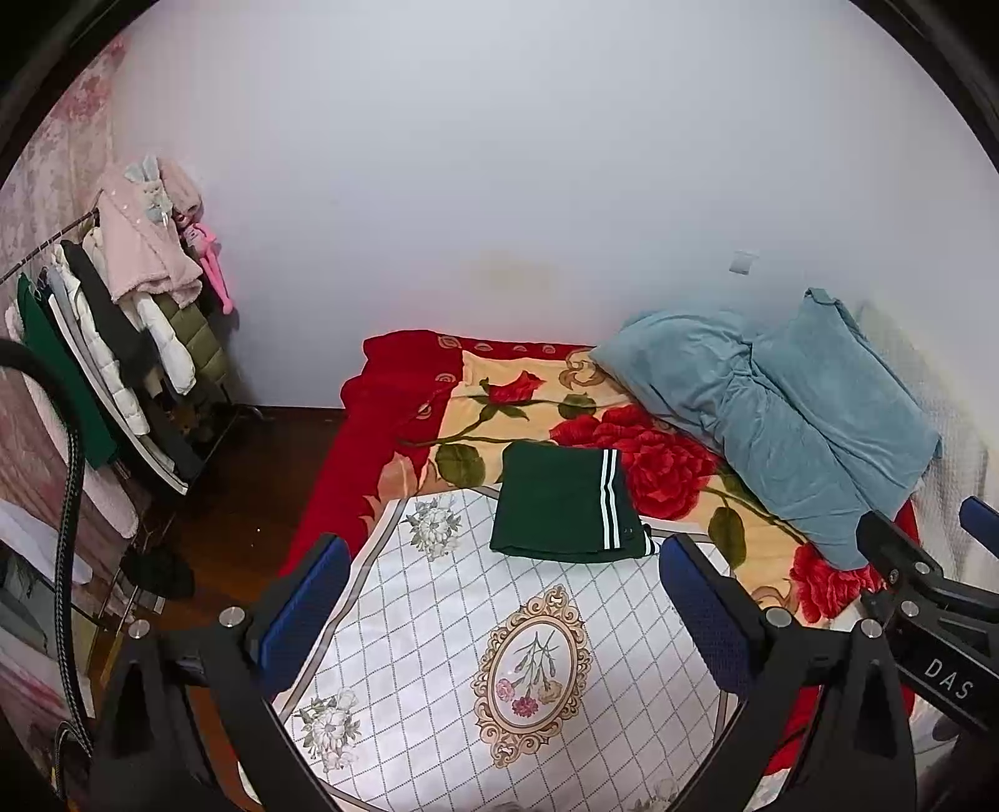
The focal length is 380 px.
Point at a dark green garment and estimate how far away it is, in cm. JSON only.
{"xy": [565, 503], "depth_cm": 86.6}
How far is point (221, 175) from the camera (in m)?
0.923
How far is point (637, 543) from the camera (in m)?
0.798
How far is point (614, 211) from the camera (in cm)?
105.6
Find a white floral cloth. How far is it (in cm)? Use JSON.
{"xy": [494, 656], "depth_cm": 65.9}
